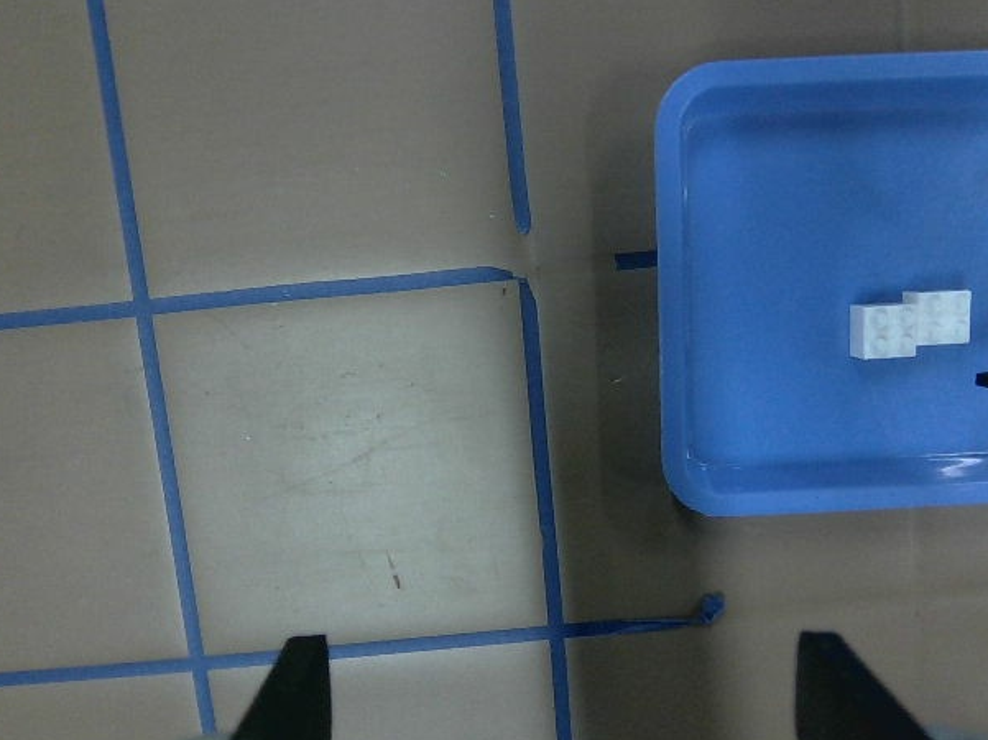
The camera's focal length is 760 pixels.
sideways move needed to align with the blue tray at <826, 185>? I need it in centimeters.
Probably 18.4cm to the right.
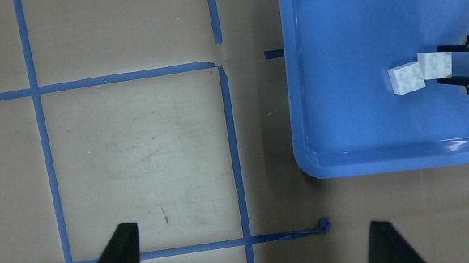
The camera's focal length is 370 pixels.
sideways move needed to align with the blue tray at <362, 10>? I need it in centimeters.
Probably 15.8cm to the right.
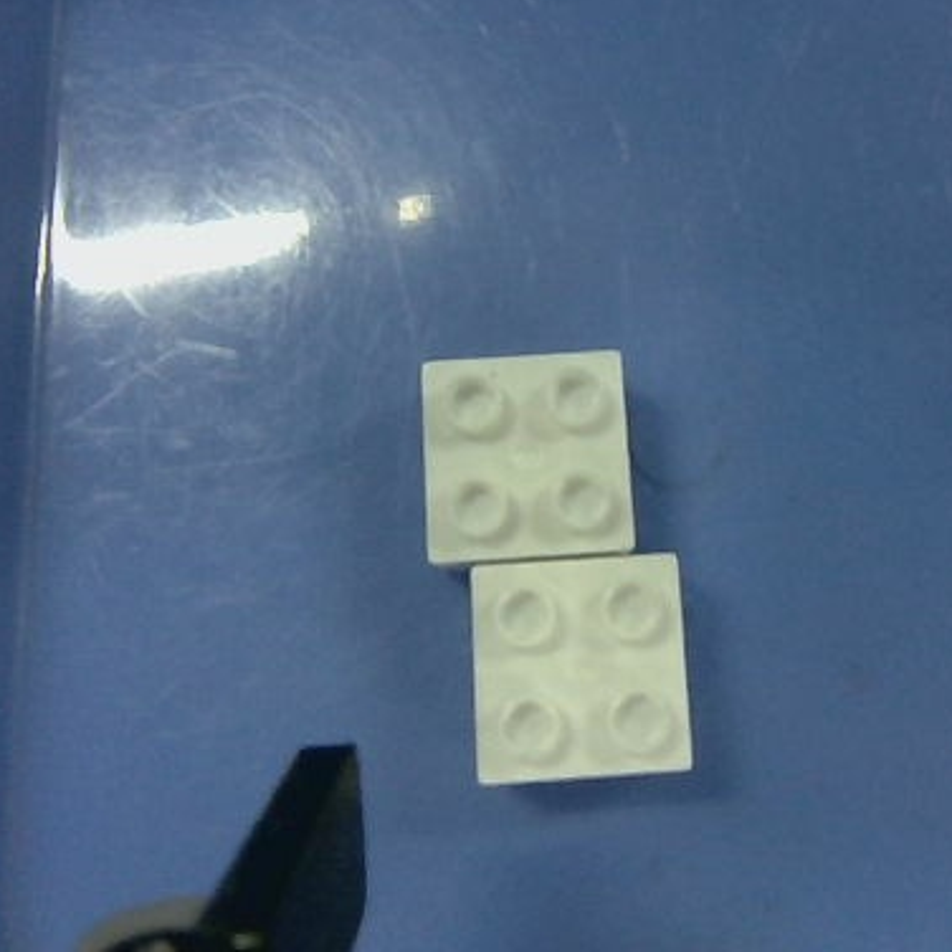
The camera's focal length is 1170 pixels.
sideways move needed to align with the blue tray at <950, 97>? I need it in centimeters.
Probably 4.9cm to the right.
